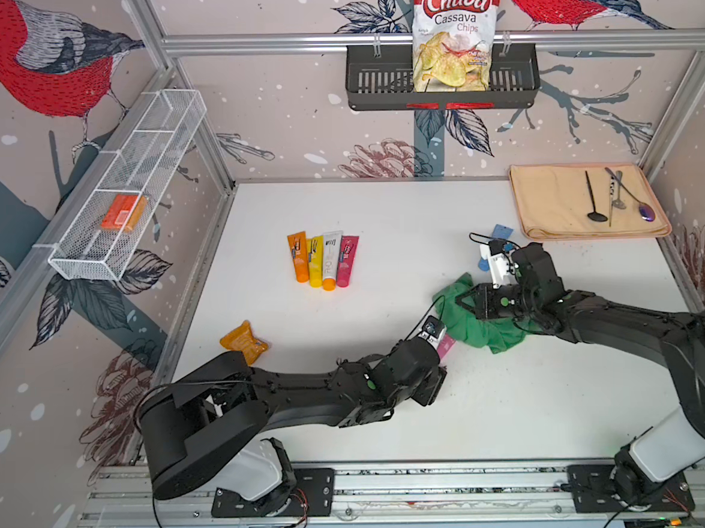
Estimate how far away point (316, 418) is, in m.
0.552
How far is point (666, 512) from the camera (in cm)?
73.0
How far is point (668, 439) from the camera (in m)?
0.569
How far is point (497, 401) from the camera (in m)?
0.849
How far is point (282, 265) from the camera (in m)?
1.037
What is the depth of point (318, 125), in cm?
116.3
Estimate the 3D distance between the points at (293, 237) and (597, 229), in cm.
77.3
